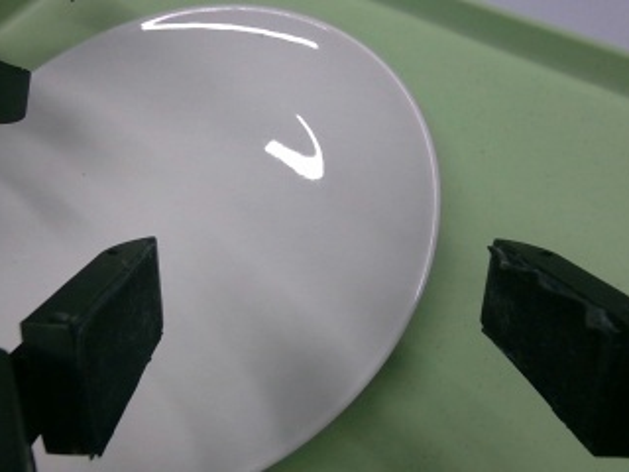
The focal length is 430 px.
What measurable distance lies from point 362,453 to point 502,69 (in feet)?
0.51

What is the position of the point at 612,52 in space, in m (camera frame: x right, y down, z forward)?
(0.109, -0.068, 0.163)

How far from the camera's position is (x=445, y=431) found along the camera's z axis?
0.402ft

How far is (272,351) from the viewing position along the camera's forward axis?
0.14 meters

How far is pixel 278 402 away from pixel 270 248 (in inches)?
2.08

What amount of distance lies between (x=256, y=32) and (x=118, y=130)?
3.08 inches

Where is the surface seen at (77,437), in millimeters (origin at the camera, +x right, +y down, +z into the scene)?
(-35, 30, 60)

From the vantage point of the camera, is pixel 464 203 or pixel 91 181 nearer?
pixel 464 203

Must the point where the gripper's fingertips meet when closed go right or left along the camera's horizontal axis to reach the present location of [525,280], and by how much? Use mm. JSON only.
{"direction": "right", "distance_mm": 38}

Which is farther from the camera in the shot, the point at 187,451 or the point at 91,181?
the point at 91,181

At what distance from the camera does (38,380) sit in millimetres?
58

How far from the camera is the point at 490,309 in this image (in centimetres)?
9.3

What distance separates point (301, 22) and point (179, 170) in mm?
86

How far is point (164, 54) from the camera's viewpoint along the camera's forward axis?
20.5 cm

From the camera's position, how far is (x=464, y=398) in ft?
0.41

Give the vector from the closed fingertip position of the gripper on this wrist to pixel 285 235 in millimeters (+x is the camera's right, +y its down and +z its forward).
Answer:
(-12, -7, 44)

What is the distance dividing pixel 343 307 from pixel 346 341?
1.1 centimetres

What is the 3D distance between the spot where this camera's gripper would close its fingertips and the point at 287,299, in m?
0.04

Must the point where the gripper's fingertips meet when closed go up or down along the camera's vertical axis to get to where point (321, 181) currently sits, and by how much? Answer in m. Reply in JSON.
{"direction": "up", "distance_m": 0.027}

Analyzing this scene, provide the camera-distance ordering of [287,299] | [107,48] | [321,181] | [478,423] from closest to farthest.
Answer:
[478,423] < [287,299] < [321,181] < [107,48]

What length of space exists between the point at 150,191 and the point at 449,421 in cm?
13.8

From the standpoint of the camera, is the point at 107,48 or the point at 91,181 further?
the point at 107,48

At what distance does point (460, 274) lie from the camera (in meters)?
0.14

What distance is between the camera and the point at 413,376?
5.13 inches

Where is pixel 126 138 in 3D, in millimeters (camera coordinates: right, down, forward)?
(-86, -44, 189)

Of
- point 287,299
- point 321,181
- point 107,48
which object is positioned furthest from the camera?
point 107,48

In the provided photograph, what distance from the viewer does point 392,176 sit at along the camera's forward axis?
6.40 inches
